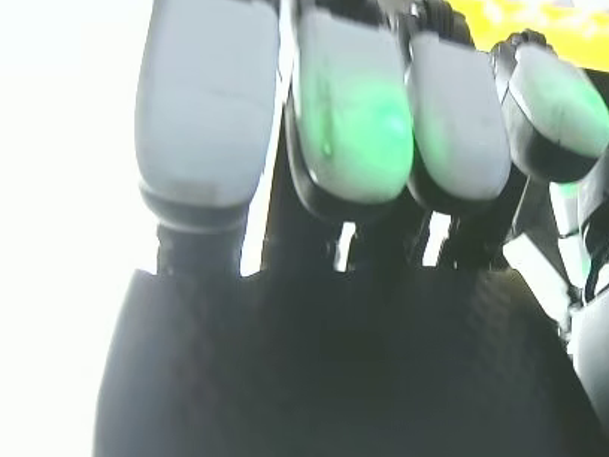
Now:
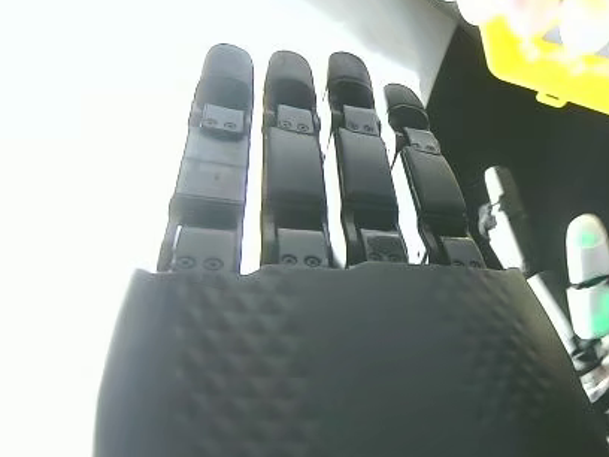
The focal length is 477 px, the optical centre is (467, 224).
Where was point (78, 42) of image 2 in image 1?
[53, 58]
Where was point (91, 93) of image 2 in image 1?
[72, 106]
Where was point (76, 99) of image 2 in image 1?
[59, 113]
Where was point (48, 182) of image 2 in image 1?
[43, 197]
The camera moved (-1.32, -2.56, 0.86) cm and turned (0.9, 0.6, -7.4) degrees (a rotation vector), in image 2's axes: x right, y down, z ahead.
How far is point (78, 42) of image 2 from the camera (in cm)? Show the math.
Match in image 1: (53, 58)
Lens distortion: too large to triangulate
Depth by eye ≈ 32.1 cm
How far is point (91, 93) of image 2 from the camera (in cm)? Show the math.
Match in image 1: (72, 106)
Lens distortion: too large to triangulate
Depth by eye ≈ 33.5 cm
